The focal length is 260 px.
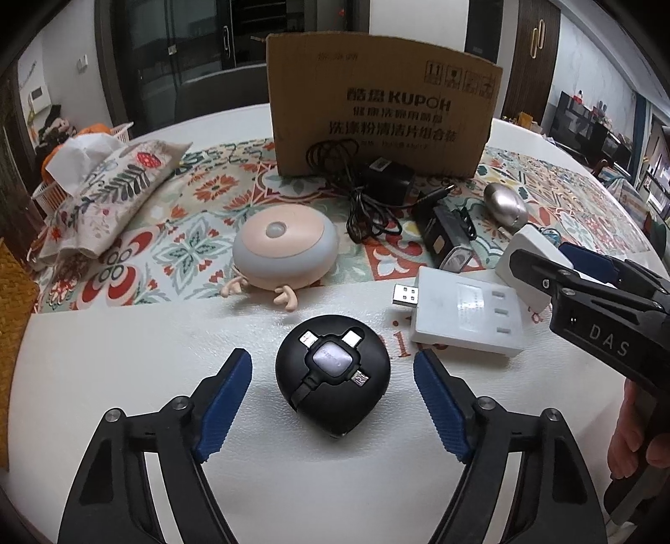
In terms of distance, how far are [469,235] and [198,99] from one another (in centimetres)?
76.3

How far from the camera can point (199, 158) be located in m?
0.310

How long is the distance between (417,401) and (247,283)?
0.393 ft

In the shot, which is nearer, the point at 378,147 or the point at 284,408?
the point at 284,408

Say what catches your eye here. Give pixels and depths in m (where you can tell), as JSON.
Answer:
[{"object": "tissue pouch", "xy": [109, 193]}, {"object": "pink-grey round lamp", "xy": [285, 249], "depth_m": 0.146}, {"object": "flat white USB charger", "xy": [465, 314], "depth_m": 0.134}, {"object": "black round cable reel", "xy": [333, 375]}]

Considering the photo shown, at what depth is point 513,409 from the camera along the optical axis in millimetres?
112

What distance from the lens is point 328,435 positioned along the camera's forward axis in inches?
4.40

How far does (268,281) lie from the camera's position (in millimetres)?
147

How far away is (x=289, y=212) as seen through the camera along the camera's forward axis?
162 millimetres

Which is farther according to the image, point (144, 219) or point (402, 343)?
point (144, 219)

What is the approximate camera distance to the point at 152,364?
5.08 inches

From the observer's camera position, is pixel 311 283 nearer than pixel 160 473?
No

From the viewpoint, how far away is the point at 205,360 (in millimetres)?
134

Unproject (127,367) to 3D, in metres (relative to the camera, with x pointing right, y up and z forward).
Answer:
(-0.137, -0.055, 0.125)

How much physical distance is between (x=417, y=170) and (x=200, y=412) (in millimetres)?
276

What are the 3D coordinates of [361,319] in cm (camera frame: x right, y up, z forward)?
(1.7, -2.1, 15.2)

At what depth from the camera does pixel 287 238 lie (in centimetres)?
14.8

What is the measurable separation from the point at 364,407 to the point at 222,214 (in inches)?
7.96
